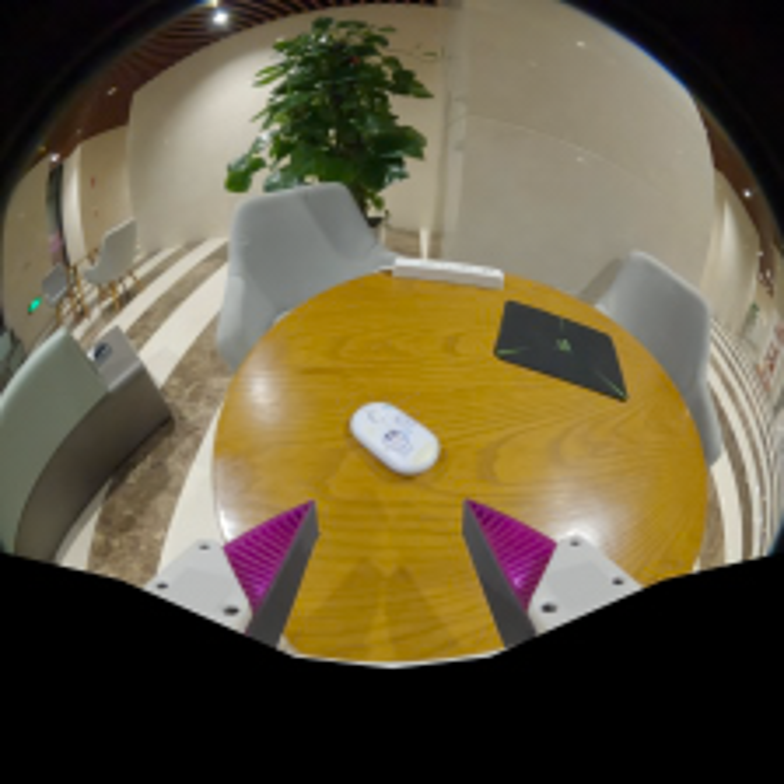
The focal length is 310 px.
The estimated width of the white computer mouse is 5.2 centimetres.
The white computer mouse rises 2.8 centimetres from the table.
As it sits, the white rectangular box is 3.2 centimetres tall.
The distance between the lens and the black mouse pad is 48.7 centimetres.
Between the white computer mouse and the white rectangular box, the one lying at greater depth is the white rectangular box.
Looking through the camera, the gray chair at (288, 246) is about 100.9 centimetres away.
